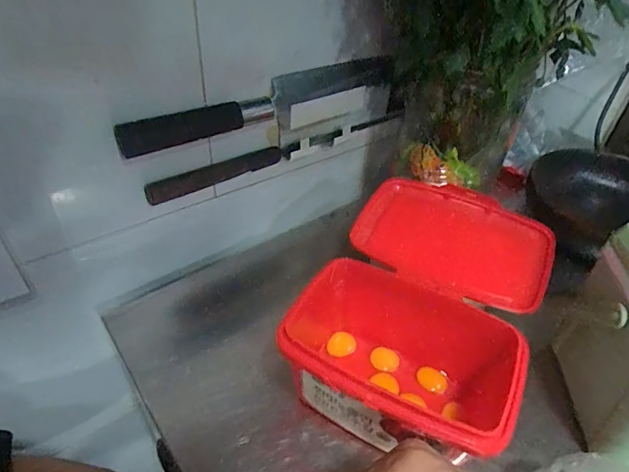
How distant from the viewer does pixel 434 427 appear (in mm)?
264

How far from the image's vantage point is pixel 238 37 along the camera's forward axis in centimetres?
39.5

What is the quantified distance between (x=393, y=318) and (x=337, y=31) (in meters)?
0.311

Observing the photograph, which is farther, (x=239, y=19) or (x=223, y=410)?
(x=223, y=410)

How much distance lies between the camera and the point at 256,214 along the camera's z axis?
520 mm

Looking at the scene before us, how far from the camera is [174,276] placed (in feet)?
1.623

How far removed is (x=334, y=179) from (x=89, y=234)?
28.8cm

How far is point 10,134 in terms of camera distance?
336 mm

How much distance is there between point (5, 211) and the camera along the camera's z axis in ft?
1.174

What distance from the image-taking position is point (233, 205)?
1.594ft

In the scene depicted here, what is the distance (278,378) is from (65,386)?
28.0 centimetres

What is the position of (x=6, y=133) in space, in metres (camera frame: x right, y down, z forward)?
(-0.235, -0.078, 0.333)

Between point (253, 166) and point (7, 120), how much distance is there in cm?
20.9

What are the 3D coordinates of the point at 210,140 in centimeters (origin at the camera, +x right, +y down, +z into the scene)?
(-9.6, -8.8, 40.3)

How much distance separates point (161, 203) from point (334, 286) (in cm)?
18.3

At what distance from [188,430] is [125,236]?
1.157 ft

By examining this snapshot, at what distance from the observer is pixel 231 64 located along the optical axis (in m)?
0.449

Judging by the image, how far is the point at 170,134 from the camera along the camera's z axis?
1.235ft

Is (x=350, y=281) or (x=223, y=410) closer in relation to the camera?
(x=350, y=281)

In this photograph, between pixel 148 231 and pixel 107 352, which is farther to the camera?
pixel 107 352

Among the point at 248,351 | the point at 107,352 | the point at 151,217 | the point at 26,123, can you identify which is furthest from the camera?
the point at 248,351

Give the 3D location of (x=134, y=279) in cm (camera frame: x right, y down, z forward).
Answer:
(-19.1, 4.7, 46.5)

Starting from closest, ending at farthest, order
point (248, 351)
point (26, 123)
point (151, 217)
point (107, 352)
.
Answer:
point (26, 123)
point (151, 217)
point (107, 352)
point (248, 351)
